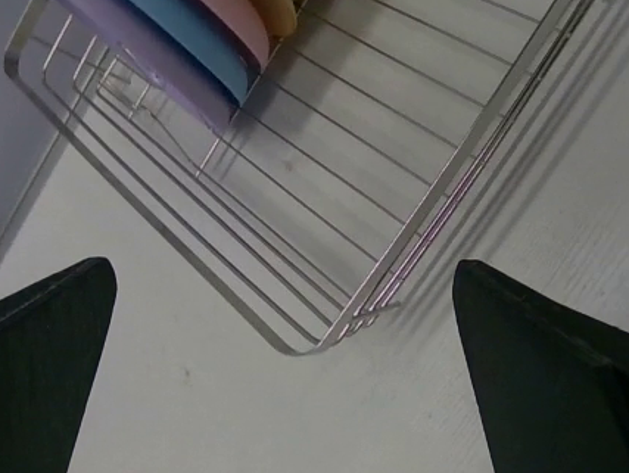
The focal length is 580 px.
the surface at <192, 111> minus the surface at <58, 405> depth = 267 mm.
the surface at <64, 386> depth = 121 mm.
shallower of the surface at <444, 364> and the surface at <276, 117> = The surface at <444, 364>.
dist the surface at <276, 117> to the surface at <335, 69> = 61 mm.
the surface at <355, 431> distance to camera = 395 mm.
